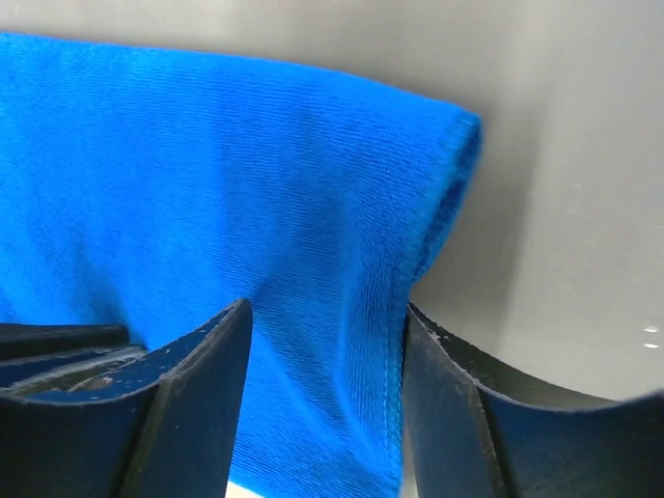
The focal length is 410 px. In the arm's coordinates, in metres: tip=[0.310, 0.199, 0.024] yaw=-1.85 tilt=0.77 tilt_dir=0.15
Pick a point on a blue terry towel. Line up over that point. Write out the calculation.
Blue terry towel: pixel (176, 184)
Where the gripper would land: (321, 307)
Error right in the image ≈ -0.057 m
Error up in the image ≈ 0.044 m
Image right, in the arm's axes = (cos(yaw), sin(yaw)) = (cos(-1.85), sin(-1.85)) = (-0.276, -0.961)
Image up, in the arm's axes = (-sin(yaw), cos(yaw)) = (0.961, -0.276)
Move = error right × image right + error up × image up = -0.057 × (-0.276, -0.961) + 0.044 × (0.961, -0.276) = (0.058, 0.043) m
New position = tip + move = (0.310, 0.199) + (0.058, 0.043) = (0.368, 0.242) m
Distance to move = √(0.058² + 0.043²) = 0.072 m
Lined up to begin with (within 0.02 m)? 0.072 ≥ 0.02, so no
